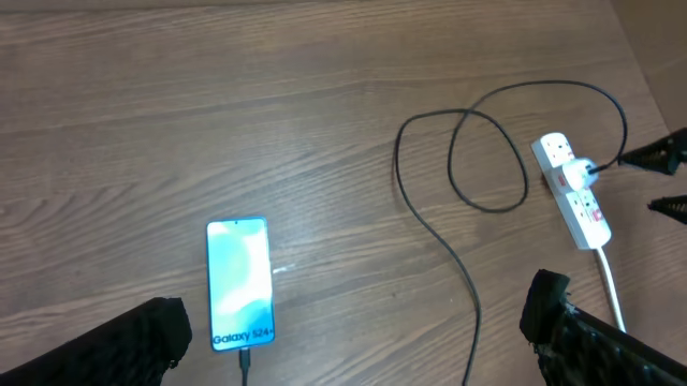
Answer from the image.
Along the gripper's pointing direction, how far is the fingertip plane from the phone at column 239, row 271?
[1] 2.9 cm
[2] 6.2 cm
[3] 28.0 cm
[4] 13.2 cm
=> 3
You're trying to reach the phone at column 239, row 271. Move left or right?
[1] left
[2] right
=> 1
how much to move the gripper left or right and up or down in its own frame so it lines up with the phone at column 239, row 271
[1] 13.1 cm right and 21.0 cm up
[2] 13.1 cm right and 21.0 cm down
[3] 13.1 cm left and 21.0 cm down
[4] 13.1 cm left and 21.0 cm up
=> 3
